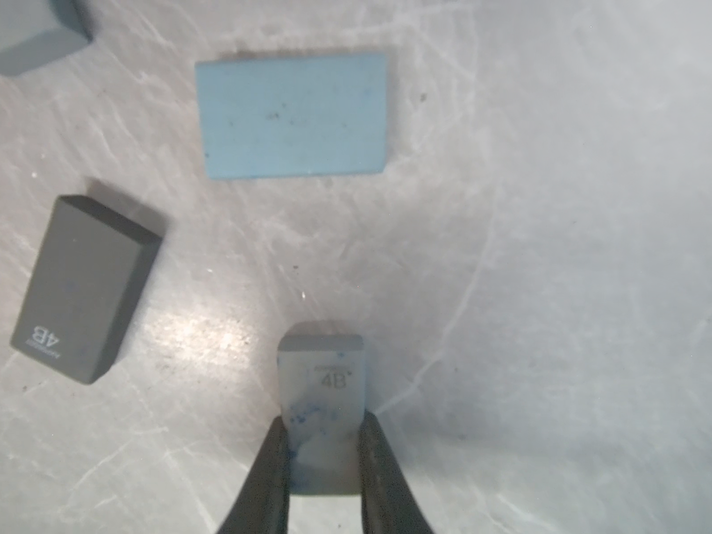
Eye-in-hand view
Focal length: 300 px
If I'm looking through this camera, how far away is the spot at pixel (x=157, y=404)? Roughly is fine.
4 inches.
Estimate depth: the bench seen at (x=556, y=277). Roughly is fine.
4 inches.
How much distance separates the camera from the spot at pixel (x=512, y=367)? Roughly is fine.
4 inches.
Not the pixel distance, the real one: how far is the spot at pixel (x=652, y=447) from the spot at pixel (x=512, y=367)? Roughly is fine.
2 inches.
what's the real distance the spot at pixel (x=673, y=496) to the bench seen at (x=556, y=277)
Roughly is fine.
3 inches.
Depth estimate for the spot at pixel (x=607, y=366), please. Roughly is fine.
4 inches.
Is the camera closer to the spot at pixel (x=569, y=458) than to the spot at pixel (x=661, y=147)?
No.
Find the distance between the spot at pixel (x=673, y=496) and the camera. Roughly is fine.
4 inches.
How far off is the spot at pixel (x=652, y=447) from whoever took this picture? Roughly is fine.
4 inches.
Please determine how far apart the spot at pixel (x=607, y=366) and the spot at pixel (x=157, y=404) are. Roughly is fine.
6 inches.
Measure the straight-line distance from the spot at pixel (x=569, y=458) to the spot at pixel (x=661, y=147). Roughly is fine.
4 inches.
